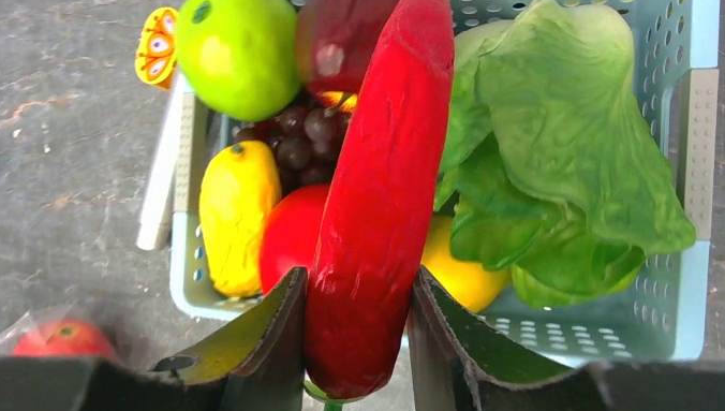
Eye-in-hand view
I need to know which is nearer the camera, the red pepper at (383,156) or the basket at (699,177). red pepper
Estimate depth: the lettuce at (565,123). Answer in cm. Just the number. 18.4
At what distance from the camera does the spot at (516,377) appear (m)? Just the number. 0.064
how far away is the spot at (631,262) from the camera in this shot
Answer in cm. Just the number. 19.8
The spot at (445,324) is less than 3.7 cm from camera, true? no
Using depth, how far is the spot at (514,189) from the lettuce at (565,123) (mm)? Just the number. 32
